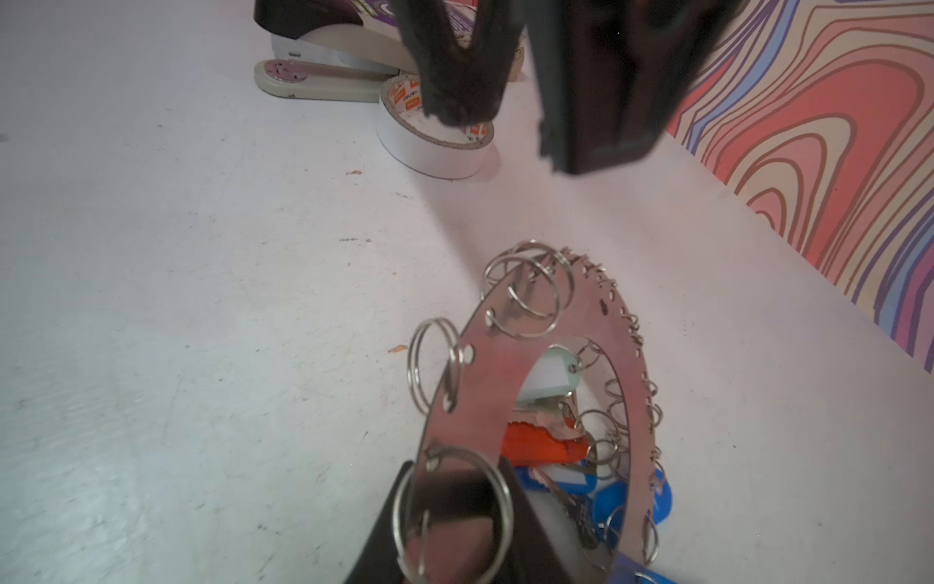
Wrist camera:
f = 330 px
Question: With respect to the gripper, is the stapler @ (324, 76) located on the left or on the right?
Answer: left

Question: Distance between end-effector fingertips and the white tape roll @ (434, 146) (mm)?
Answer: 195

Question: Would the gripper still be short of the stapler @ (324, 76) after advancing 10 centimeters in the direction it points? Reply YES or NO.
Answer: YES

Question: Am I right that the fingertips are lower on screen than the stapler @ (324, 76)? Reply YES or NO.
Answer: YES

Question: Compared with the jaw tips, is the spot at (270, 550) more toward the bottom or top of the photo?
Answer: bottom

